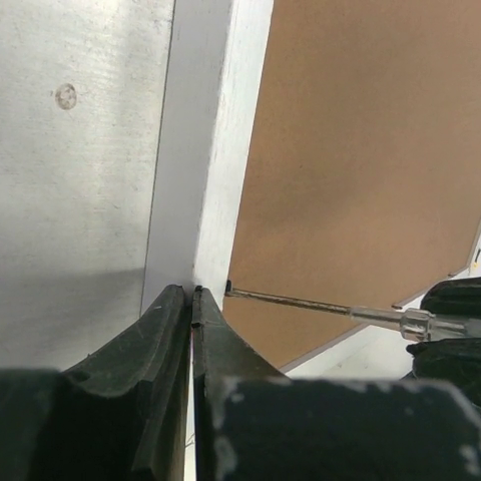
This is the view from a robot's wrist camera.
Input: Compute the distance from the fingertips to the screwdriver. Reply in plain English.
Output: Close to 7.3 centimetres.
